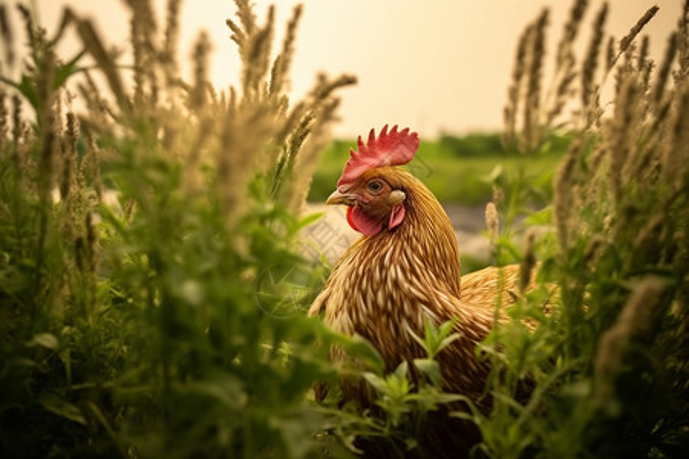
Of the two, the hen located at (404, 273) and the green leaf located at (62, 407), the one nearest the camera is the green leaf.
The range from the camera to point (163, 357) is 615 mm.
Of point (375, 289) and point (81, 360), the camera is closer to point (81, 360).
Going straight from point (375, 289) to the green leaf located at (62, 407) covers 268 mm.
